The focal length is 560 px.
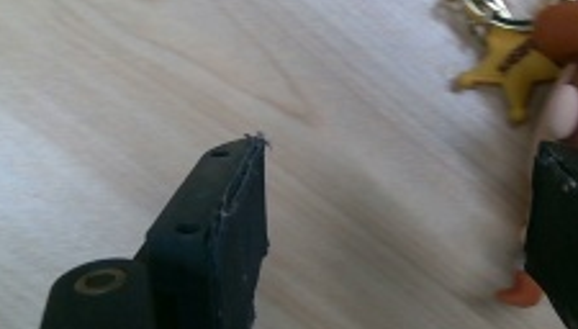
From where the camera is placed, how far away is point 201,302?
73mm

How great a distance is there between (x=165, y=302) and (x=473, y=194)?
0.090 meters

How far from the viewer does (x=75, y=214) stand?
0.138m

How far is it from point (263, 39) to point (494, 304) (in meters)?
0.088

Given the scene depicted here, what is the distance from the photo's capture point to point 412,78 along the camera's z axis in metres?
0.140

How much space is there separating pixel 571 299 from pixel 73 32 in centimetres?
12.4

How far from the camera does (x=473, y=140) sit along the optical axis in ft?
0.455

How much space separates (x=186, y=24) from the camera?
14.1cm

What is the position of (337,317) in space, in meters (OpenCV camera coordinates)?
(0.012, 0.037, 0.136)

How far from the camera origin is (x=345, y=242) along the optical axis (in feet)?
0.450

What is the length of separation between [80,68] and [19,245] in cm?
4.4

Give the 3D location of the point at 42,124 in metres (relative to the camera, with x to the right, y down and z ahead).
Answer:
(-0.058, -0.009, 0.139)

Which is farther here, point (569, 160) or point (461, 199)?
point (461, 199)

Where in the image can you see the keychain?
(527, 21)

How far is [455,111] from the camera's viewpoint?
0.139m

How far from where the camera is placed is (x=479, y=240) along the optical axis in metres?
0.137

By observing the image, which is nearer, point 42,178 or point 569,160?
point 569,160
